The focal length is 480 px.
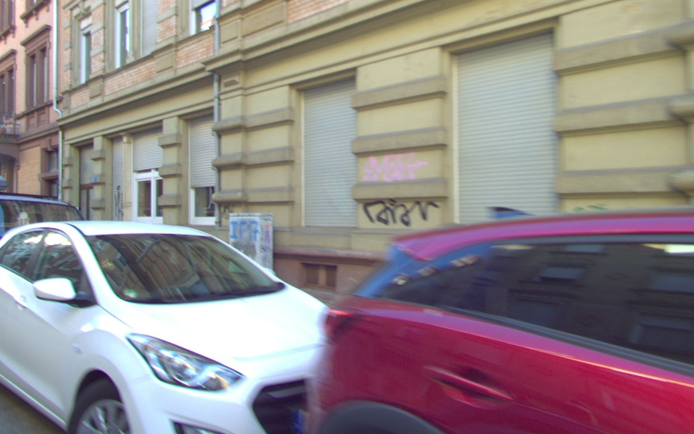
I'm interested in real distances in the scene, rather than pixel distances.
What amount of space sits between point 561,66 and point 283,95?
4.29 meters

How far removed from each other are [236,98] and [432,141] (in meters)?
4.12

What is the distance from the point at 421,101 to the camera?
6.42 m

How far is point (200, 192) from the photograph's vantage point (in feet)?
35.1

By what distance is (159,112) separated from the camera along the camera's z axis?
10697 millimetres

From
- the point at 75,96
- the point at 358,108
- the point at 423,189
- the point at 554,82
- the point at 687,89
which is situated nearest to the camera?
the point at 687,89

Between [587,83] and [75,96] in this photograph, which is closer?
[587,83]

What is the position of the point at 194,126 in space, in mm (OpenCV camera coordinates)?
(-3368, -1949, 10291)

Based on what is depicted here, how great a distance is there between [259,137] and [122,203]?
5994 millimetres

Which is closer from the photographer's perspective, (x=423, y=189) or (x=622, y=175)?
(x=622, y=175)

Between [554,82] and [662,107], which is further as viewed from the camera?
[554,82]

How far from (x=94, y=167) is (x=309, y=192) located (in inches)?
314

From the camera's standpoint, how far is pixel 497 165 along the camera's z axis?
6.10 meters

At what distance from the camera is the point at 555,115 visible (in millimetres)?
5702

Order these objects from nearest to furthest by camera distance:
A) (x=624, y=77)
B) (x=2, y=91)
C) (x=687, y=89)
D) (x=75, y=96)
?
(x=687, y=89)
(x=624, y=77)
(x=75, y=96)
(x=2, y=91)

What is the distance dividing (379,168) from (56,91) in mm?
12512

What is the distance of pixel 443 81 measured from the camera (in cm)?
614

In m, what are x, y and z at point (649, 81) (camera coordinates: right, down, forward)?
(2.98, -1.30, 4.88)

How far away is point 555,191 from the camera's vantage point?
5705mm

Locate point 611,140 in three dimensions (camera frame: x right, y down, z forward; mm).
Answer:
(2723, -770, 5100)

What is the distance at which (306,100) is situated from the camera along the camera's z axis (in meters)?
8.08

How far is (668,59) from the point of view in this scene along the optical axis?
15.7ft

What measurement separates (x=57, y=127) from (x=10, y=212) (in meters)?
8.23
